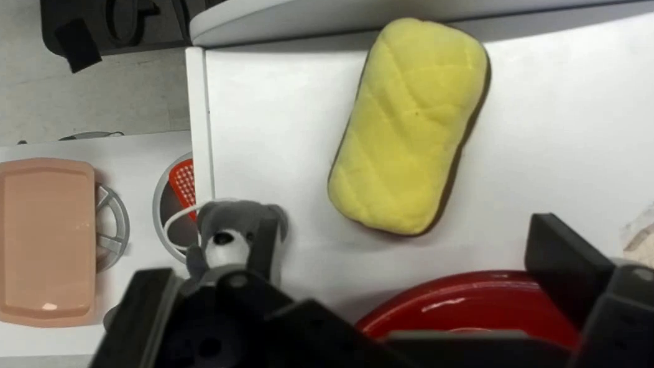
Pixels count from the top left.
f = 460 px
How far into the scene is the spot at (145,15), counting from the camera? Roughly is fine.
Approximately 0.36 meters
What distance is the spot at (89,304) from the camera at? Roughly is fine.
Approximately 0.60 meters
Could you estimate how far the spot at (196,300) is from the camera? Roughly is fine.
Approximately 0.12 meters
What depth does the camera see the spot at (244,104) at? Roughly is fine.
Approximately 0.23 meters
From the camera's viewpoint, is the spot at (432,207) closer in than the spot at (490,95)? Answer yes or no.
Yes
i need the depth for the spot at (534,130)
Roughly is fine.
Approximately 0.21 meters
